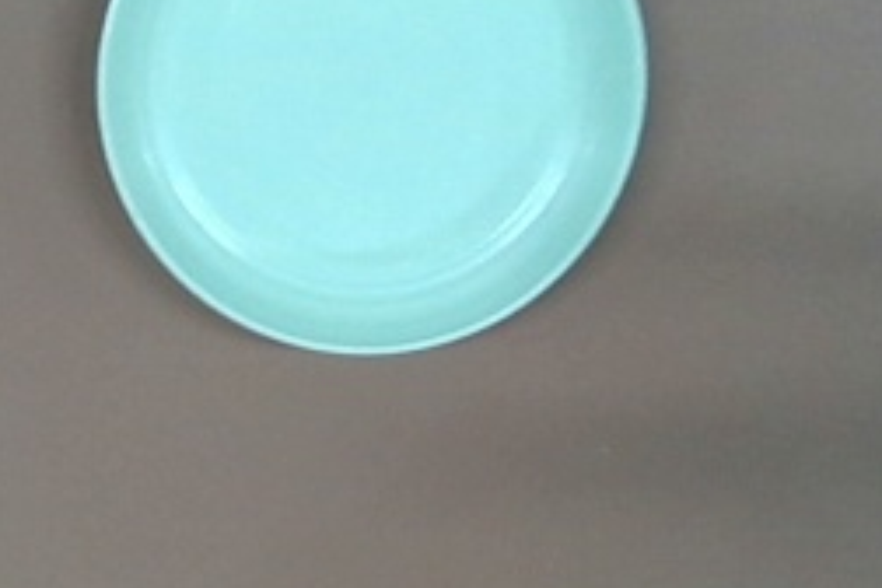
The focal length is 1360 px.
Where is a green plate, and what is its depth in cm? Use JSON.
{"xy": [372, 82], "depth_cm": 51.0}
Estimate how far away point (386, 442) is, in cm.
55.6
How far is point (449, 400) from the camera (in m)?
0.550
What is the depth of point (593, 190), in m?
0.507
